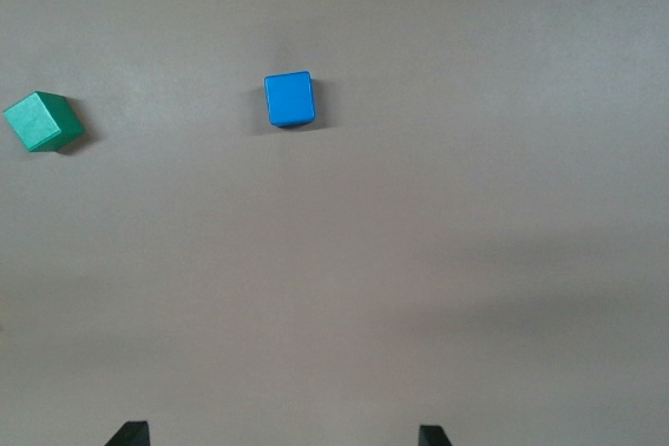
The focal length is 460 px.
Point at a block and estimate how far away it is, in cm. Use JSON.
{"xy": [45, 123], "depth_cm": 50.0}
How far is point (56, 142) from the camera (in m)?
0.528
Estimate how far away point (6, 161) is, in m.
0.564
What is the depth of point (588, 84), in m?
0.521
